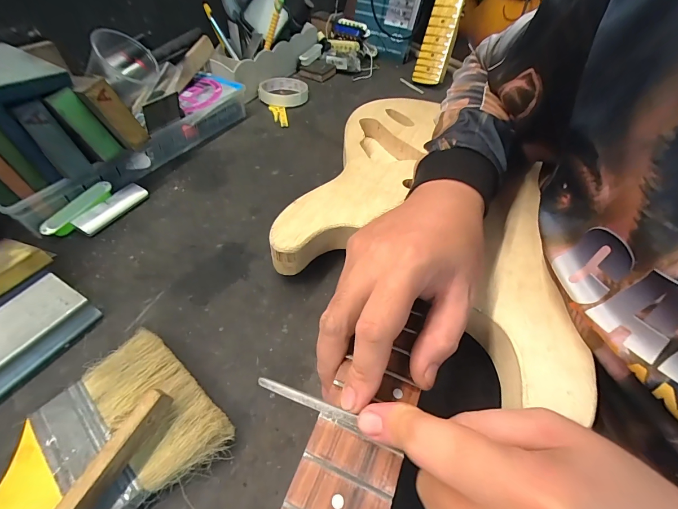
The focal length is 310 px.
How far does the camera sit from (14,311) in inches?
9.98

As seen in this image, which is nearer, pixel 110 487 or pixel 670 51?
pixel 670 51

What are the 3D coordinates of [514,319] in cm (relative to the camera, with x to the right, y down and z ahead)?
(13.5, 5.0, 24.2)

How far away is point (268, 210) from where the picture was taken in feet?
1.260

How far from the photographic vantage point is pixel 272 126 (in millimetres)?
503

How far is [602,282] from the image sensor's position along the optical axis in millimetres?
214

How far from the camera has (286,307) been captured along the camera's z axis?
29.7 cm

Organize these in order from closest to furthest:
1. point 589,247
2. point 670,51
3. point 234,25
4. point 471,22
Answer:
point 670,51
point 589,247
point 234,25
point 471,22

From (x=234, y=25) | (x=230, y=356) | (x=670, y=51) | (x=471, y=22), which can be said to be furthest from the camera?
(x=471, y=22)

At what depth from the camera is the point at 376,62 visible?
688 millimetres

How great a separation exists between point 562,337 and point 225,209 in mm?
357

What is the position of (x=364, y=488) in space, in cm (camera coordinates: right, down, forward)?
(1.3, 12.0, 16.2)

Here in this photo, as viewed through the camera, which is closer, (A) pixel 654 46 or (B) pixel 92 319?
(A) pixel 654 46

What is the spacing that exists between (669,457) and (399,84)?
674mm

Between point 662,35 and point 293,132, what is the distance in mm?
414

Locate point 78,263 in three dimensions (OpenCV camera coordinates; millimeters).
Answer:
(-263, 9, 317)

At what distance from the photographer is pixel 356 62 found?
616 millimetres

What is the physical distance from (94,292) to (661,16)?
45.0 cm

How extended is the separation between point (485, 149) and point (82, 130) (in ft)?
1.284

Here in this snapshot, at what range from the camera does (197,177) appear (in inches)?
16.14

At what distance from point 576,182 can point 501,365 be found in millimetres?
147

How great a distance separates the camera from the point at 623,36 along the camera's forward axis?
18.1 centimetres

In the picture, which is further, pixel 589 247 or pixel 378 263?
pixel 589 247
